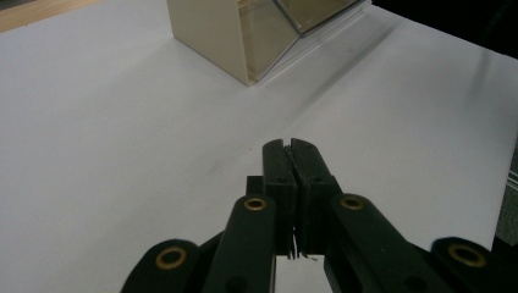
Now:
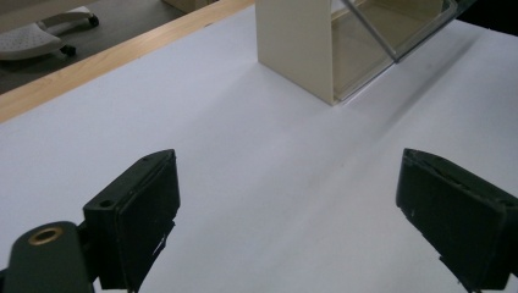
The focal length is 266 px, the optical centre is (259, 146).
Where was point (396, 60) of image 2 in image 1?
[301, 35]
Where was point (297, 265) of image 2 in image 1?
hidden
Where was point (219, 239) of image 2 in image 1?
[97, 236]
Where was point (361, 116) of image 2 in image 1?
[276, 98]
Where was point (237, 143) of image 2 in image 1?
[136, 126]
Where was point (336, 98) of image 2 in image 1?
[252, 78]
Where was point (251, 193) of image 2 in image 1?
[143, 181]
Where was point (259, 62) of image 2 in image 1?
[175, 38]
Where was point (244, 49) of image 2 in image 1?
[160, 23]
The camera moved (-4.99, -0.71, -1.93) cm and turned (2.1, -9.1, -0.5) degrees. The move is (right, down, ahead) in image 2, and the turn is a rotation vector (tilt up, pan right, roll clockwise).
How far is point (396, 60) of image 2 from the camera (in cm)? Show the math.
In image 1: (301, 35)
Lens distortion: small
Without the rotation = (301, 35) rotated by (-2.1, 9.1, 0.5) degrees = (346, 43)
Parallax in x = 346 - 396 = -50 px
Pixels from centre = 346 - 259 = 87 px
Depth = (focal length * move right - pixels from centre * move ahead) / parallax = (266 * (-4.99) - 87 * (-1.93)) / (-50) = (-1327.34 - (-167.91)) / (-50) = -1159.43 / (-50) = 23.2 cm
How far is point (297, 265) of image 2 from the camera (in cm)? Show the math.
In image 1: hidden, so can't triangulate
Depth ≈ 19.8 cm
